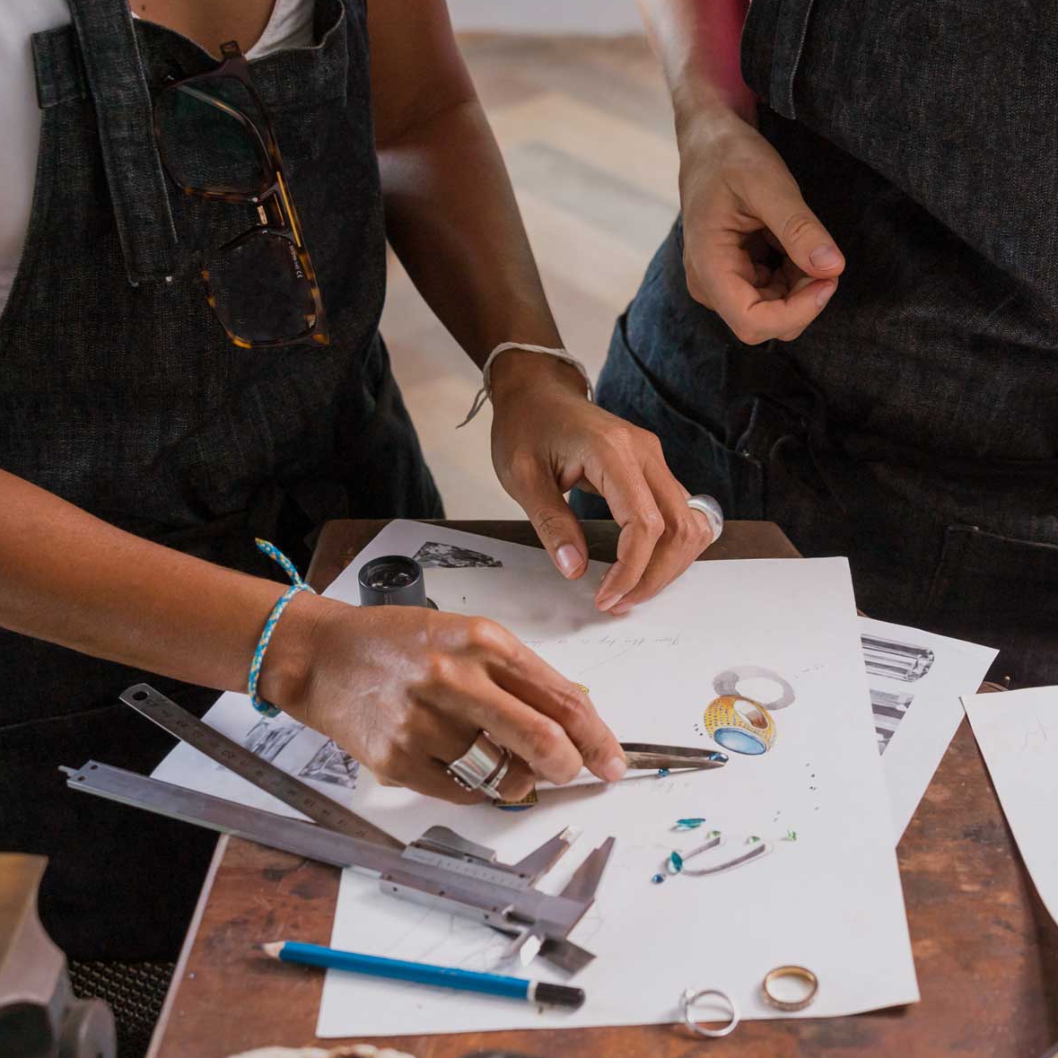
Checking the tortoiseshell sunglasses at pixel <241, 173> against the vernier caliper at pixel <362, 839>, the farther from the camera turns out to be the tortoiseshell sunglasses.
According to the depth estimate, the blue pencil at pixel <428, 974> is 91cm from the camera.
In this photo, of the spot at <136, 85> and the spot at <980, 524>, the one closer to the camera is the spot at <136, 85>.
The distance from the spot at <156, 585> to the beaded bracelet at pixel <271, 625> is 6cm.
